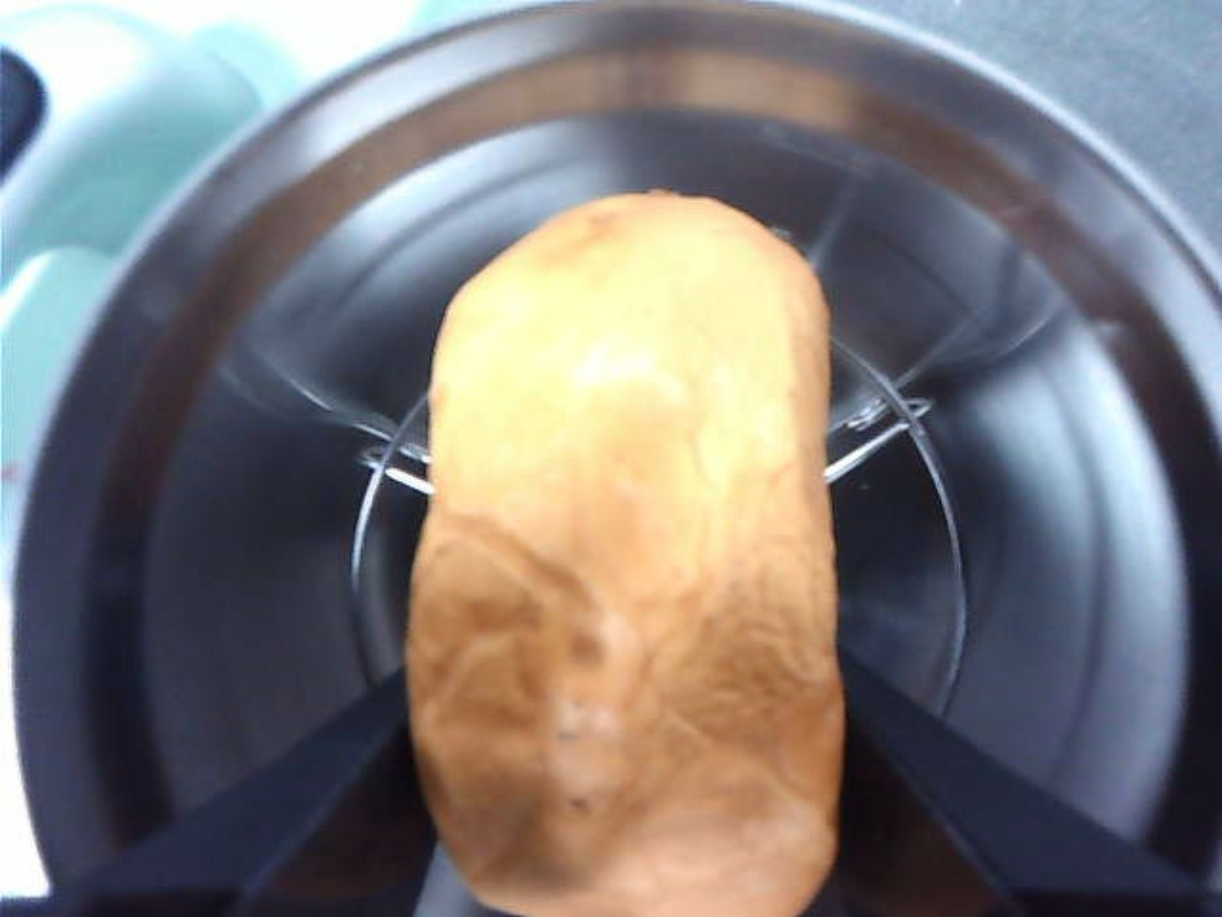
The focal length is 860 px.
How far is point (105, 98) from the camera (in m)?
0.15
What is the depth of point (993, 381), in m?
0.15
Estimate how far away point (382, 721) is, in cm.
9.5
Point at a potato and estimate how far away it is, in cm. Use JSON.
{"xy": [631, 553], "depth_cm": 7.9}
